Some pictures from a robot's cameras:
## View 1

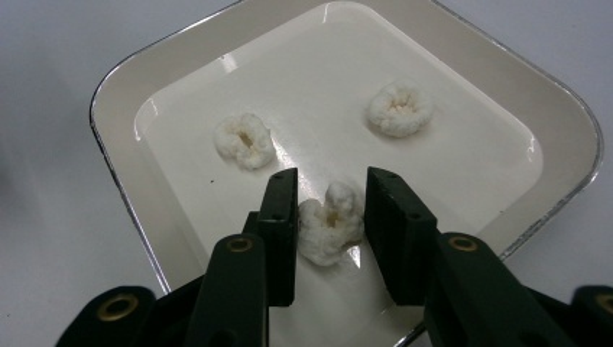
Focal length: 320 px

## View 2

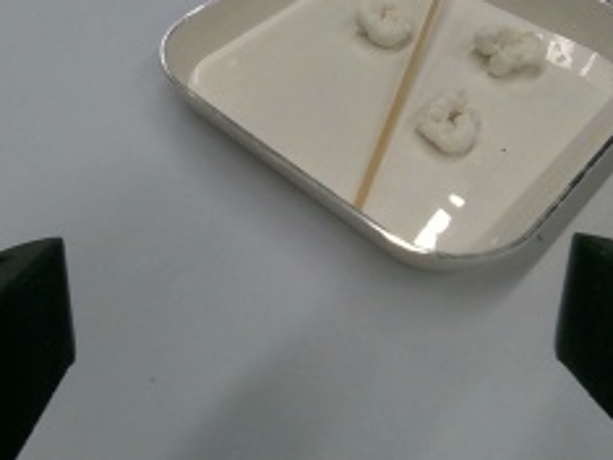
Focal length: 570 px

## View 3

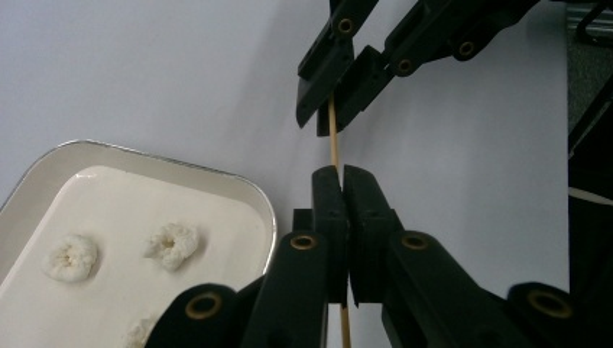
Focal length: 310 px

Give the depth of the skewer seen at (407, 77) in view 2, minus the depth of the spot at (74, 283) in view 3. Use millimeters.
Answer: 64
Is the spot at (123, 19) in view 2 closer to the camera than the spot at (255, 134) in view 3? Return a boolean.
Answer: False
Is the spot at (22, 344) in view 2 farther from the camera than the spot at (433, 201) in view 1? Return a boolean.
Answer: False
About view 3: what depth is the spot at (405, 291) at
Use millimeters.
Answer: 61
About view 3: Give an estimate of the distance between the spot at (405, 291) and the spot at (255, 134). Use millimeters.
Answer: 142
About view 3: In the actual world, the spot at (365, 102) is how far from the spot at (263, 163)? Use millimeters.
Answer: 69
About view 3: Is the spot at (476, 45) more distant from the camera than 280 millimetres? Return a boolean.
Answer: False
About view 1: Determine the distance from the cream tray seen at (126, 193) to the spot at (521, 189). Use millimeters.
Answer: 139
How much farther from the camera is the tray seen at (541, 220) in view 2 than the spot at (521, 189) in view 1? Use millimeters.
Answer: 57
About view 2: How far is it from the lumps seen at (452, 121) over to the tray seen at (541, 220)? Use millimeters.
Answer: 53
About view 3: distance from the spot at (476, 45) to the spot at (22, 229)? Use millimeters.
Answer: 241
